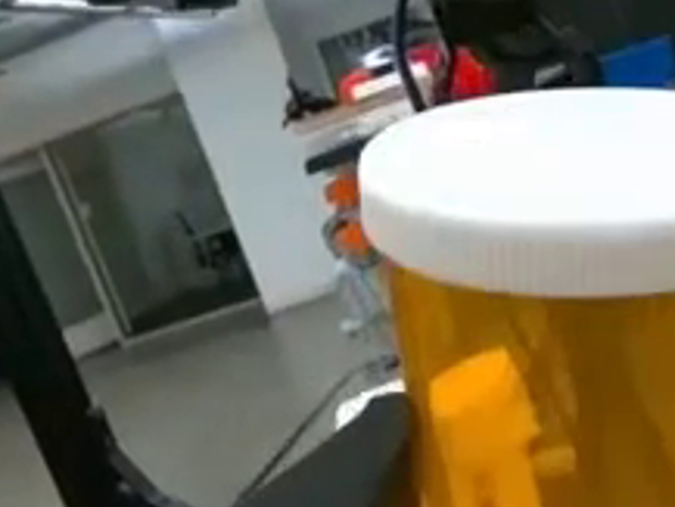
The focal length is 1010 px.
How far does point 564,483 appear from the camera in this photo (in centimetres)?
8.9

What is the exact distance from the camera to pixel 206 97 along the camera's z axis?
5.796 metres

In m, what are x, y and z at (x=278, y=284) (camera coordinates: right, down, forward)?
(-0.310, 0.179, 5.872)

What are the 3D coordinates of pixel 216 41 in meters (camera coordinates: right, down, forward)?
(-0.645, -1.175, 5.753)

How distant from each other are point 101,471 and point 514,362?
0.675 meters

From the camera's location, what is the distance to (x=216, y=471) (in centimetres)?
441.1

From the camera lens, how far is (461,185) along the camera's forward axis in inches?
3.39

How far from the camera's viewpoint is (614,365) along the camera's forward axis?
0.272 feet

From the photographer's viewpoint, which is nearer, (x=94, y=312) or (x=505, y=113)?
(x=505, y=113)

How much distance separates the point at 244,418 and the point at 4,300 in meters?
4.292

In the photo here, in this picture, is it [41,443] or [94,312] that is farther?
[94,312]

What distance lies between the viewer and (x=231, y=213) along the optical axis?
5.856 m

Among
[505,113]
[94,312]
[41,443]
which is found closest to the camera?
[505,113]

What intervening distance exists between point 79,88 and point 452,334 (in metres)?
5.902

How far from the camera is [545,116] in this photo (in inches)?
3.94

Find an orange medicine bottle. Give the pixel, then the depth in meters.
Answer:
[577,471], 0.088 meters

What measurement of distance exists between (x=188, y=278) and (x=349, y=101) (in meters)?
3.278

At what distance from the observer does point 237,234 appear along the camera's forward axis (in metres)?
5.874
